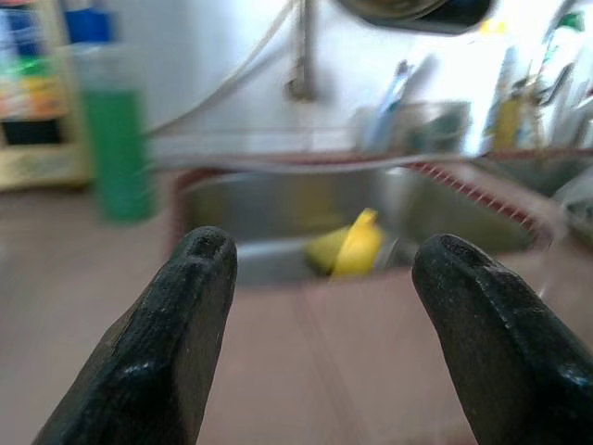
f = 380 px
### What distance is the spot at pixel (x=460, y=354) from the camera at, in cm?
About 7.9 centimeters from the camera.

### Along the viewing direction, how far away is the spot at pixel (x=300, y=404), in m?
Estimated at 0.203 meters.

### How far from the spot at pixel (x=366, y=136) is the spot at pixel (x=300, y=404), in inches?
About 20.9 inches, straight-line.

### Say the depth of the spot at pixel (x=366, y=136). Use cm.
It's 65.7 centimeters away.

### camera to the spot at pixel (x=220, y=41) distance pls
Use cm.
57.8 centimeters from the camera.

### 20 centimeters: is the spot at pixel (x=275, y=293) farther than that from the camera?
yes

